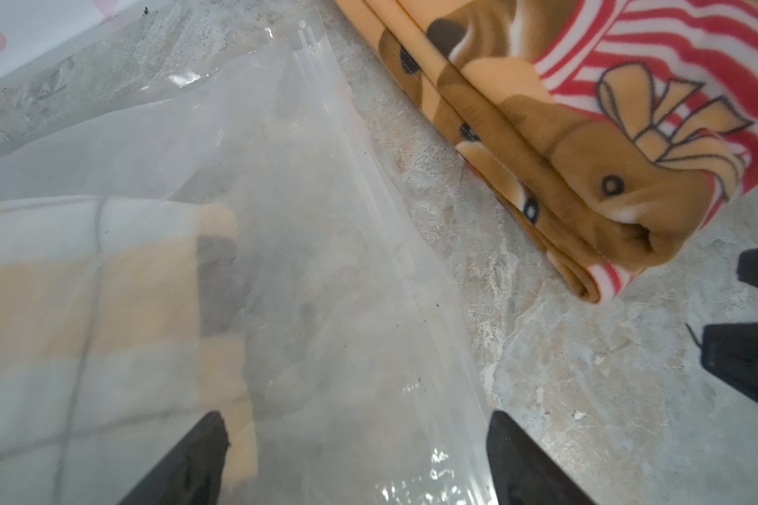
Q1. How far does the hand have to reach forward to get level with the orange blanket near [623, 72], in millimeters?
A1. Roughly 242 millimeters.

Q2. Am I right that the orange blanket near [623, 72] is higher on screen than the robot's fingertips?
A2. Yes.

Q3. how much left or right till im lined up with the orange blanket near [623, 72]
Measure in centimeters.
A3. It comes to 21.5 centimeters right.

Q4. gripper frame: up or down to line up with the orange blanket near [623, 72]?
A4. It's up in the gripper's frame.

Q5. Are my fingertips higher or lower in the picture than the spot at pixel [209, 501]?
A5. The fingertips are higher in the picture.

